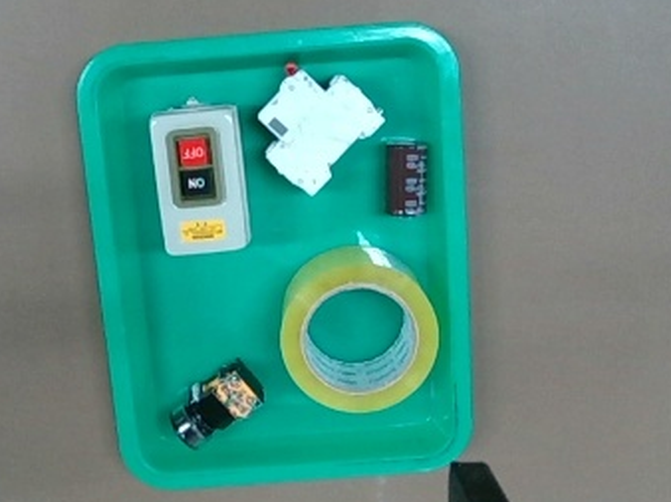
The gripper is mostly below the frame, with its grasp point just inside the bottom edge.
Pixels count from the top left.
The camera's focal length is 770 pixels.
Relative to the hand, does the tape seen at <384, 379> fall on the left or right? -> right
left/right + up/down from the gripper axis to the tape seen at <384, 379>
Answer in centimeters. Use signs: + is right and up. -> [8.9, -10.9]
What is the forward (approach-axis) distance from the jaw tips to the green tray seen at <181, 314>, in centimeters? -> 41.7
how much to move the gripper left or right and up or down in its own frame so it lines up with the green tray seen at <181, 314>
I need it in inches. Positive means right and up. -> [-2.4, -2.8]
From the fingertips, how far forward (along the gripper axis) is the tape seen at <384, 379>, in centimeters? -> 38.1
